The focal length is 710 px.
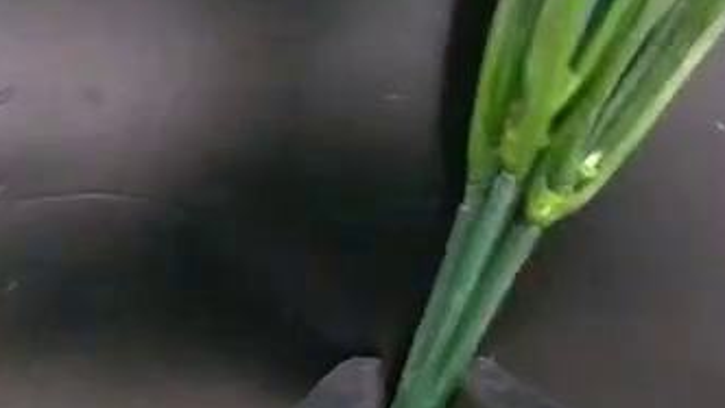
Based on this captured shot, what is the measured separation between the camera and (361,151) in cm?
9.0

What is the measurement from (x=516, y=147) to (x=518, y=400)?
0.031 metres

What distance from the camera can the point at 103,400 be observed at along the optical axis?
0.301 feet

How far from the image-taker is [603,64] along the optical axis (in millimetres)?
90

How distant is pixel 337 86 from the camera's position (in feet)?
0.286

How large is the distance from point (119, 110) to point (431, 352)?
51mm

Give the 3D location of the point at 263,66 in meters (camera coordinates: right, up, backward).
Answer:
(-0.012, 0.016, -0.085)

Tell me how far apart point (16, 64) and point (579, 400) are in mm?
87

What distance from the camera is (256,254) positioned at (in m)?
0.091

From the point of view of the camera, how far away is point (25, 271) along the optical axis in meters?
0.086

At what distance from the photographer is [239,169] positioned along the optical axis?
3.45 inches

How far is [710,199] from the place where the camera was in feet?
0.321

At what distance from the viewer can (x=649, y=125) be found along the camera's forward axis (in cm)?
9.1

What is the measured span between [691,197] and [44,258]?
8.5 centimetres

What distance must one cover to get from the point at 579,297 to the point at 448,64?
3.7cm

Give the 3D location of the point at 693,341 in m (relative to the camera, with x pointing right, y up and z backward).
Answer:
(0.049, -0.020, -0.104)

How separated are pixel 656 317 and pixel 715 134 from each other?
0.087 ft

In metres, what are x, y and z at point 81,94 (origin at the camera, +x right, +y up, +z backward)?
(-0.032, 0.012, -0.083)
